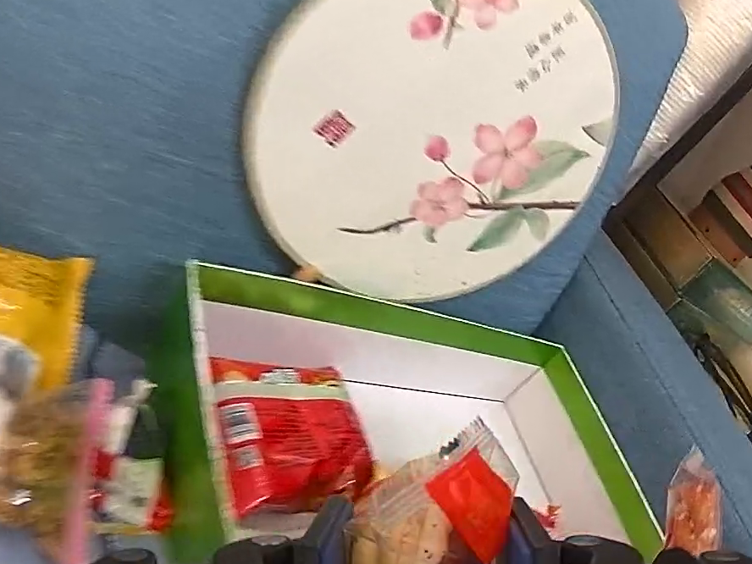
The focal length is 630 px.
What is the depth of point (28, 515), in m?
0.184
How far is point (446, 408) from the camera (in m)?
0.432
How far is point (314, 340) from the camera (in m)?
0.342
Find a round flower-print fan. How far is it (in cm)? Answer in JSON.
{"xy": [434, 102], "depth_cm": 28.3}
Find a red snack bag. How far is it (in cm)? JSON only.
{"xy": [292, 439], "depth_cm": 29.3}
